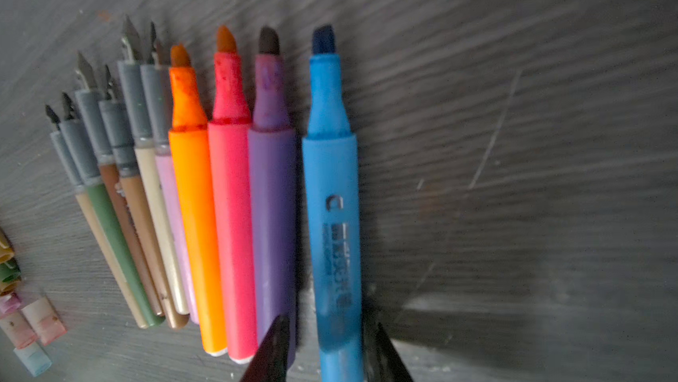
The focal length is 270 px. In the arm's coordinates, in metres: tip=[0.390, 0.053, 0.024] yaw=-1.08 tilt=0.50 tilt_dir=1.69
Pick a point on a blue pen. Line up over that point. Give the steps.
Blue pen: at (333, 202)
Spot straight below the gripper: (325, 327)
Offset right in the image ≈ 0.004 m
Offset up in the image ≈ 0.046 m
Image right, in the arm's axes = (cos(yaw), sin(yaw)) = (cos(-1.08), sin(-1.08)) = (0.471, -0.882)
Image up, in the arm's axes = (-sin(yaw), cos(yaw)) = (0.882, 0.471)
Move = offset right × image right + offset up × image up = 0.004 × (0.471, -0.882) + 0.046 × (0.882, 0.471) = (0.042, 0.018) m
Goal = tip + move = (0.390, 0.053) + (0.042, 0.018) = (0.432, 0.071) m
Distance to move = √(0.042² + 0.018²) = 0.046 m
Lined up before the move (within 0.02 m)? 0.046 ≥ 0.02, so no
